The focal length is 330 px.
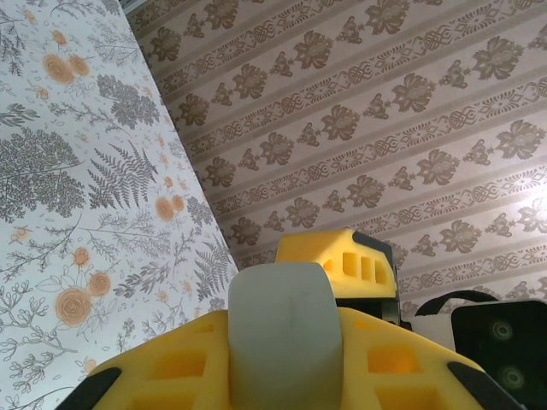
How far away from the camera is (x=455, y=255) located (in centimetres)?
63.6

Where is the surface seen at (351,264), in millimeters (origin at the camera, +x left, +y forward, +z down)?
(-32, 141, 25)

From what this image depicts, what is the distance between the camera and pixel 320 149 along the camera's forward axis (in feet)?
2.126

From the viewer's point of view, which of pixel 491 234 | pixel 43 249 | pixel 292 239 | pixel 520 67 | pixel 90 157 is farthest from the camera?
pixel 491 234

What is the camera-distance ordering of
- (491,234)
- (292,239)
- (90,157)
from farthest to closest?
(491,234)
(90,157)
(292,239)

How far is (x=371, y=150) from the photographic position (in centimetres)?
62.5

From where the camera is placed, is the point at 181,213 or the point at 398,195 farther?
the point at 398,195

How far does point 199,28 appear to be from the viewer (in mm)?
648

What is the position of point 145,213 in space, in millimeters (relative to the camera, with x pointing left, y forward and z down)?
(196, 498, 13)

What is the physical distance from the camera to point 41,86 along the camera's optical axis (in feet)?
1.320

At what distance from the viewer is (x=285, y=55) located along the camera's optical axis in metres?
0.620

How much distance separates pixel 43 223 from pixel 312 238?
340 millimetres

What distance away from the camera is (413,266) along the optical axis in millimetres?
663

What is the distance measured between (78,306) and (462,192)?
0.622 meters

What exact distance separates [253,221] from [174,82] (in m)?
0.335

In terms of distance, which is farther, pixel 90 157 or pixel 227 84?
pixel 227 84

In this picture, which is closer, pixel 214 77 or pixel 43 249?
pixel 43 249

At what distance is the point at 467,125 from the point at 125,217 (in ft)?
1.886

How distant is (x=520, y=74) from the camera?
1.760 feet

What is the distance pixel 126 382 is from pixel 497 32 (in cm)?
68.1

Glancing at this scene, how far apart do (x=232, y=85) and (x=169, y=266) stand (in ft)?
1.223

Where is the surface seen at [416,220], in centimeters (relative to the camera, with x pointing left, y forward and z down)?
(-27.0, 63.8, 2.9)

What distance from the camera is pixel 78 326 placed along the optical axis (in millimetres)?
351
